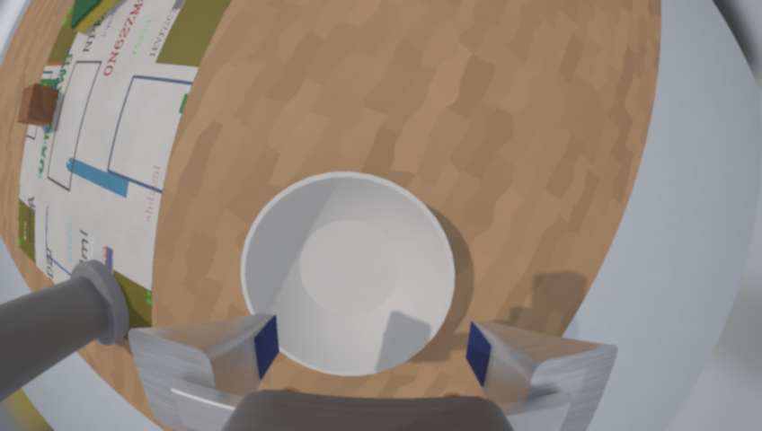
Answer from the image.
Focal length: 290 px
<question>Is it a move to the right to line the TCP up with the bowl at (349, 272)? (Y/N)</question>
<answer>N.</answer>
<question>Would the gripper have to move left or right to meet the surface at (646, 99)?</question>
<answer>right</answer>
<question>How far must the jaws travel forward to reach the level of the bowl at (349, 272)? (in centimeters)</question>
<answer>9.2</answer>
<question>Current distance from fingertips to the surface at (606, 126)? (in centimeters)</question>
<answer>26.9</answer>
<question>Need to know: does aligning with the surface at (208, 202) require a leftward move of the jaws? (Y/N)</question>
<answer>Y.</answer>
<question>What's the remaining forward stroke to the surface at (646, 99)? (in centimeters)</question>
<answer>10.1</answer>
